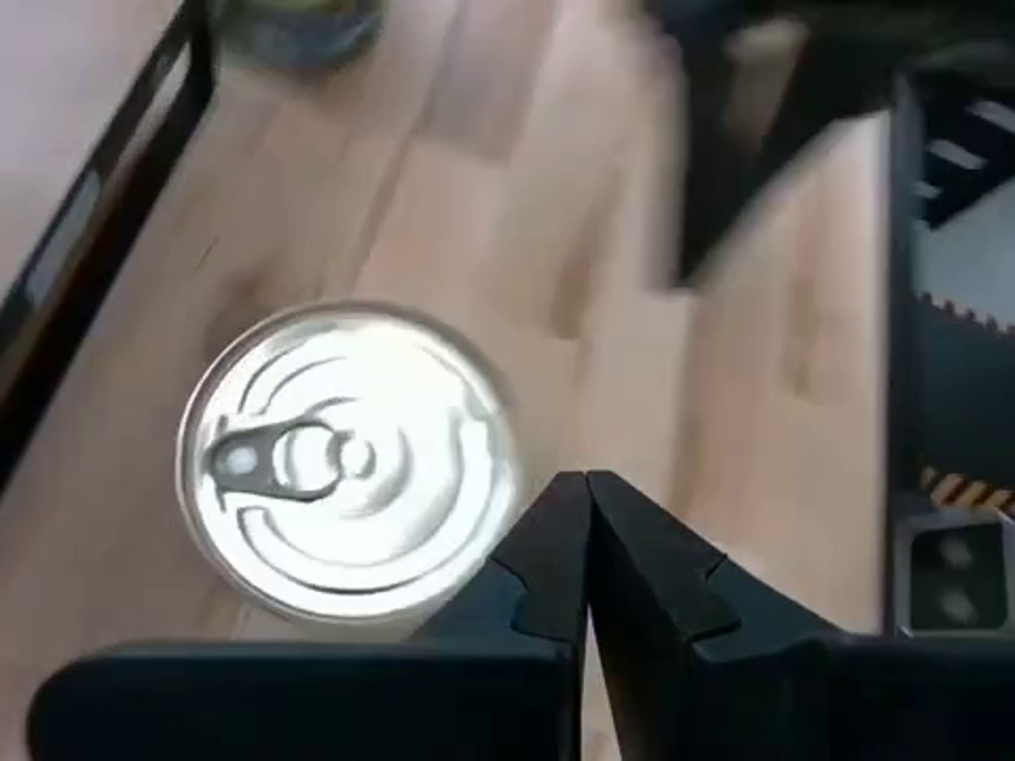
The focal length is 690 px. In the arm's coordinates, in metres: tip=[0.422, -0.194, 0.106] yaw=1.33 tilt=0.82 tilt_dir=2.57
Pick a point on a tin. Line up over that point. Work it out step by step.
Tin: pixel (347, 453)
Going straight down, the gripper lands at: (442, 592)
Offset right in the image ≈ -0.034 m
Offset up in the image ≈ 0.031 m
Image right, in the arm's axes = (cos(yaw), sin(yaw)) = (cos(1.33), sin(1.33)) = (0.238, 0.971)
Image up, in the arm's axes = (-sin(yaw), cos(yaw)) = (-0.971, 0.238)
Move = offset right × image right + offset up × image up = -0.034 × (0.238, 0.971) + 0.031 × (-0.971, 0.238) = (-0.038, -0.026) m
Goal = tip + move = (0.422, -0.194) + (-0.038, -0.026) = (0.384, -0.220) m
Distance to move = √((-0.038)² + (-0.026)²) = 0.046 m
Already lined up (within 0.02 m)? 0.046 ≥ 0.02, so no
